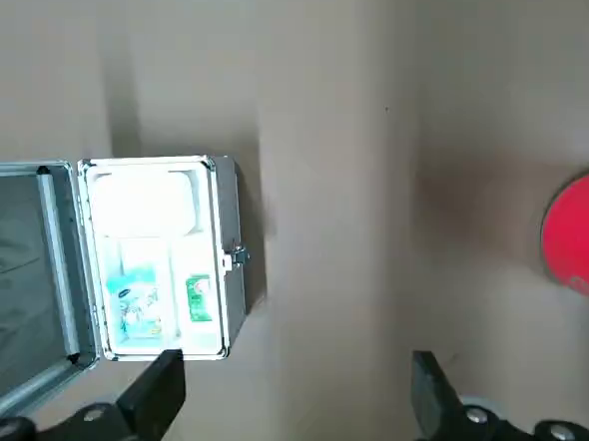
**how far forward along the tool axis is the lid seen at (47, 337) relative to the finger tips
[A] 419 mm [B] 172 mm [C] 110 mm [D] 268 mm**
D

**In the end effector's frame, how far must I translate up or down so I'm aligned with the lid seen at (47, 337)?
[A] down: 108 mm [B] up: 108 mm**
A

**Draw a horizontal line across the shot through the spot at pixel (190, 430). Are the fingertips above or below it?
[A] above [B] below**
A

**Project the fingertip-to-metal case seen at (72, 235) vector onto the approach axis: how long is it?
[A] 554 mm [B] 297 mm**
B

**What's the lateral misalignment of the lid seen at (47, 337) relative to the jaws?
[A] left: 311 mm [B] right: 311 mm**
A

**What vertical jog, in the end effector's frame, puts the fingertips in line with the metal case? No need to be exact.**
up: 7 mm

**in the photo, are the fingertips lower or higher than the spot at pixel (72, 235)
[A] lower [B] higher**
A

